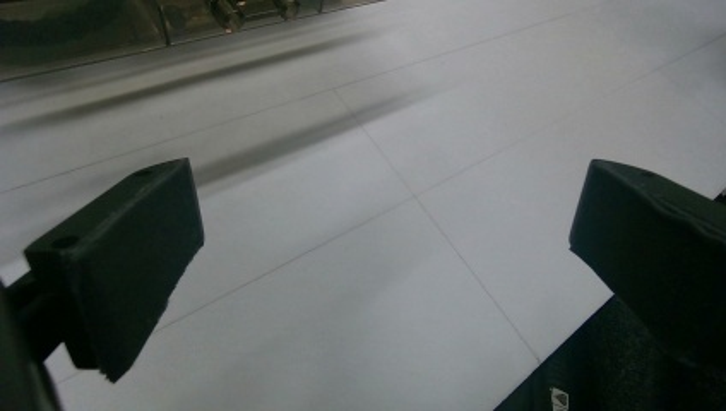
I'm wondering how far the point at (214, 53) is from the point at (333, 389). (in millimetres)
The actual distance between the point at (333, 389) and the point at (214, 53) is close to 212 millimetres.

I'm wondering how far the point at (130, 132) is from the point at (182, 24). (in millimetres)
The actual distance between the point at (182, 24) and the point at (130, 132) is close to 84 millimetres.

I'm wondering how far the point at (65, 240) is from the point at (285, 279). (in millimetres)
The actual distance between the point at (285, 279) and the point at (65, 240) is close to 126 millimetres.

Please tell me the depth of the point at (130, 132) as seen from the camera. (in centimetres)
The camera is separated from the point at (130, 132) by 20 centimetres.

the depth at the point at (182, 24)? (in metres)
The camera sees the point at (182, 24) at a depth of 0.14 metres.

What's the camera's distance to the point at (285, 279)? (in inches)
The range from the camera to the point at (285, 279) is 7 inches.

